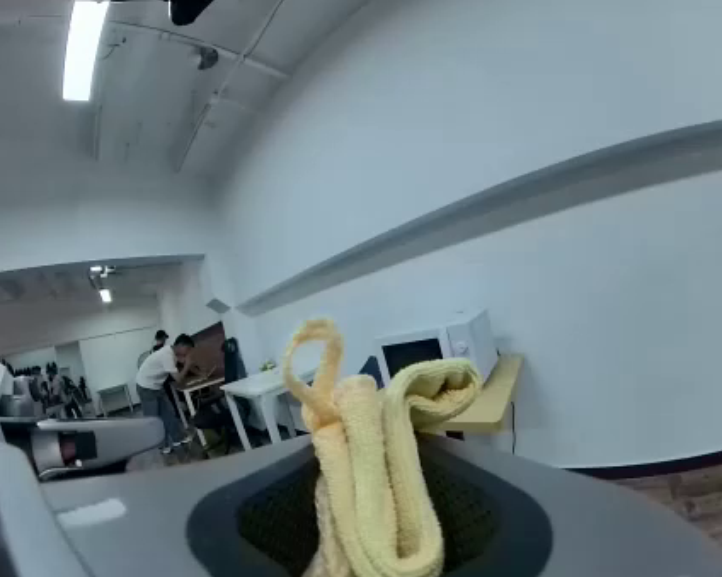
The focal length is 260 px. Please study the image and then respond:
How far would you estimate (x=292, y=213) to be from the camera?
190.9cm

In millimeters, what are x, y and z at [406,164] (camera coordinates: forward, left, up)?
(1260, -226, 644)

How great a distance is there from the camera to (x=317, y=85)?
162.8 cm

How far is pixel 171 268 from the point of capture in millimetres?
4912

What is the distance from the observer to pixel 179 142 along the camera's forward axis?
2304 mm

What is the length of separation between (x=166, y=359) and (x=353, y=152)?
3.33 metres

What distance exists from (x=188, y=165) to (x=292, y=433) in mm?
3210

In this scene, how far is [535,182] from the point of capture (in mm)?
1010

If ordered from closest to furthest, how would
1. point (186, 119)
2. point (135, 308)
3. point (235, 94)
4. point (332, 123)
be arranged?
point (332, 123), point (235, 94), point (186, 119), point (135, 308)

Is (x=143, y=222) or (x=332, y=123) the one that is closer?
(x=332, y=123)

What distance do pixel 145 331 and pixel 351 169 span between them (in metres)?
6.07

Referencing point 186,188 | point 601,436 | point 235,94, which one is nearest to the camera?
point 601,436

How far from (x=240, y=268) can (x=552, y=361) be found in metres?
2.70

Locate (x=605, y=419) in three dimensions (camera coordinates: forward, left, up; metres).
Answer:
(0.825, -1.158, -0.598)

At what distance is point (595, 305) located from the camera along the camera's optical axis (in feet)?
2.87

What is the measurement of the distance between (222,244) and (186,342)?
1478mm

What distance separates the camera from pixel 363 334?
1757mm

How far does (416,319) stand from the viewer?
4.859 feet

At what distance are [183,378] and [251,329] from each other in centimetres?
129.9

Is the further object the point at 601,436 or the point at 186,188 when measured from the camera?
the point at 186,188

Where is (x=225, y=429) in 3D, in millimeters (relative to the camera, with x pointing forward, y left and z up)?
(2457, 1541, -1549)

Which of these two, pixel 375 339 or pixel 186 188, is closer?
pixel 375 339

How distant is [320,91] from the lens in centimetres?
160.8
